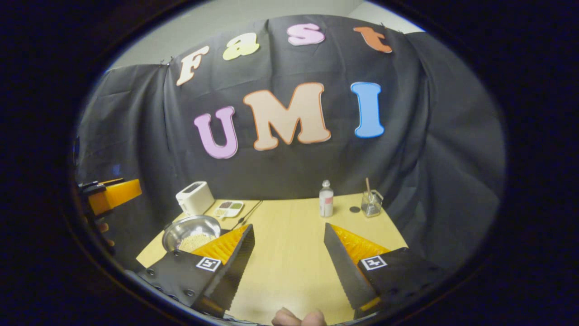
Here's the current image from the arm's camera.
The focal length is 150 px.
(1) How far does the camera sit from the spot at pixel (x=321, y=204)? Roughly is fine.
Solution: 611 millimetres
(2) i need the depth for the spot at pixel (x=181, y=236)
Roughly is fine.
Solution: 439 millimetres
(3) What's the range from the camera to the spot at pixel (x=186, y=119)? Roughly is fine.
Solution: 663 millimetres
